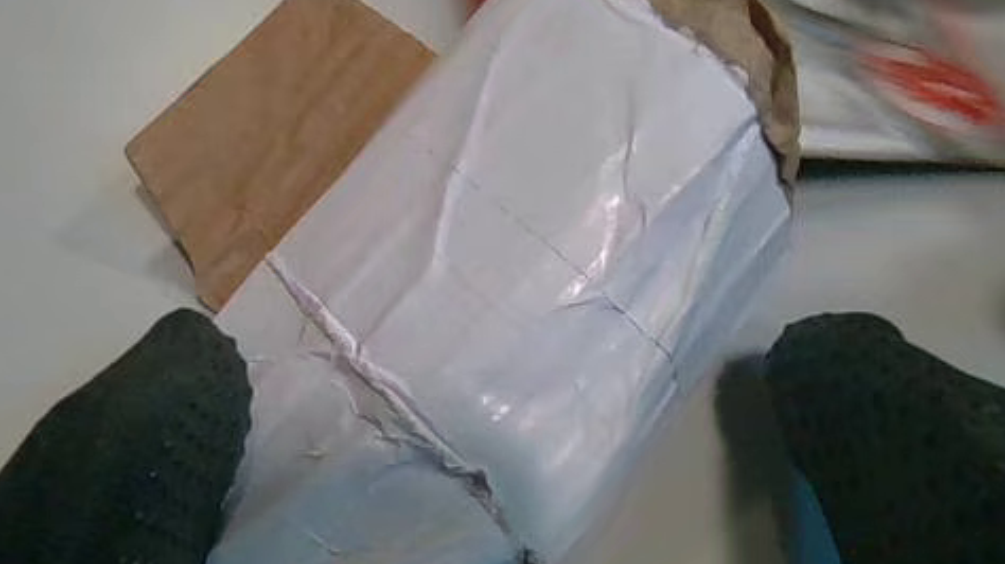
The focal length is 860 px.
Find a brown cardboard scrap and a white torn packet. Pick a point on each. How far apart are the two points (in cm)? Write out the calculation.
Brown cardboard scrap: pixel (242, 155), depth: about 12.3 cm
White torn packet: pixel (471, 336), depth: about 8.7 cm
Gap across the image: about 4.0 cm
Depth gap = 12.3 - 8.7 = 3.6 cm
Straight-line distance = sqrt(gap across the image^2 + depth gap^2) = sqrt(4.0^2 + 3.6^2) = 5.4 cm
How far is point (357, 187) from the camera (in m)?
0.098
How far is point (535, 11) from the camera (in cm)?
10.7
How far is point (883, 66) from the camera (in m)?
0.147
